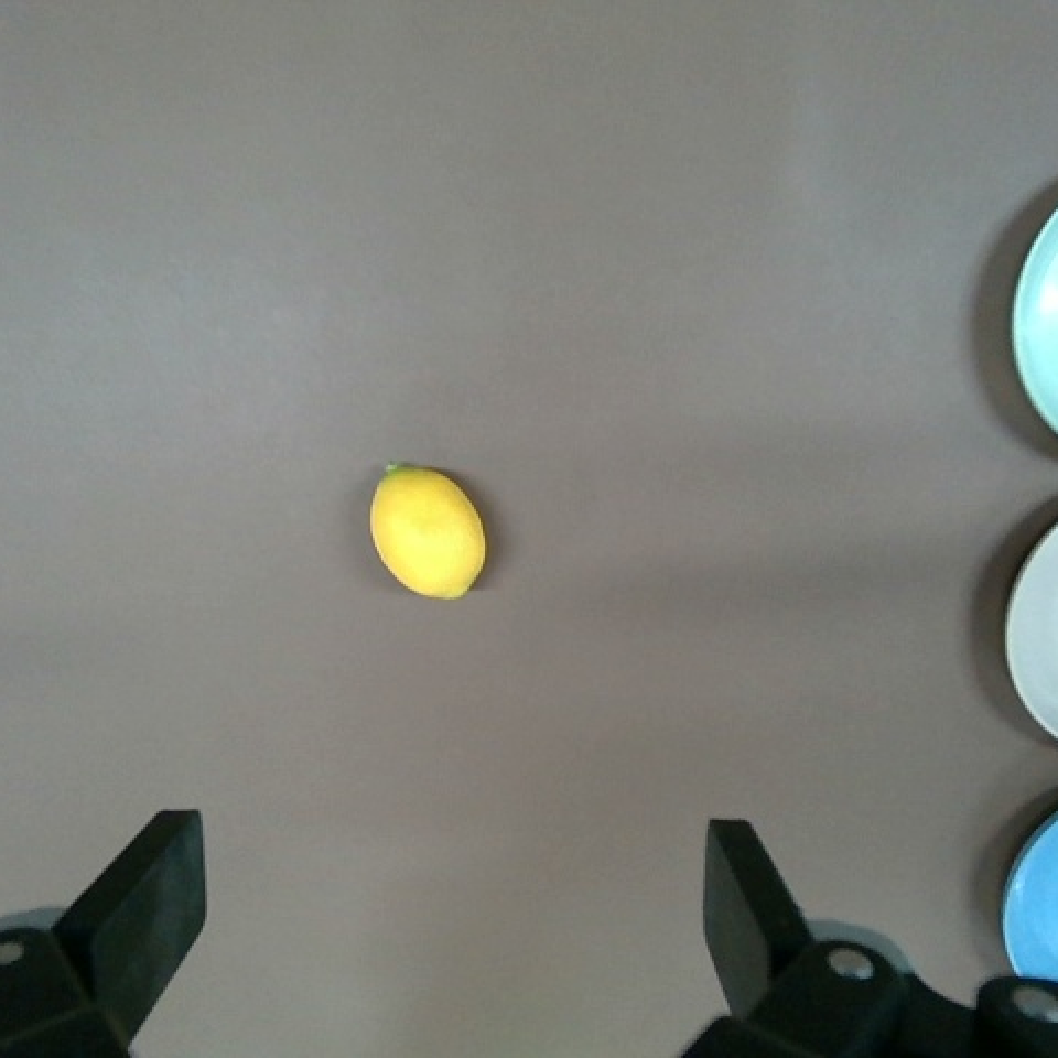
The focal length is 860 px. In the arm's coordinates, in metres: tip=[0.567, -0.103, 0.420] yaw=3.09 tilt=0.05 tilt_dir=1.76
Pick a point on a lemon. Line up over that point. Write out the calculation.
Lemon: pixel (426, 527)
Spot straight below the gripper: (487, 557)
Offset right in the picture ~ -0.036 m
Offset up in the picture ~ 0.022 m
Picture right, in the arm's axes = (cos(yaw), sin(yaw)) = (cos(3.09), sin(3.09)) = (-0.999, 0.052)
Picture up, in the arm's axes = (-sin(yaw), cos(yaw)) = (-0.052, -0.999)
Move = offset right * picture right + offset up * picture up = -0.036 * (-0.999, 0.052) + 0.022 * (-0.052, -0.999) = (0.035, -0.024) m
New position = tip + move = (0.567, -0.103) + (0.035, -0.024) = (0.602, -0.127) m
Length of the move = sqrt(0.035**2 + (-0.024)**2) = 0.042 m
Already lined up (within 0.02 m)? 0.042 >= 0.02, so no
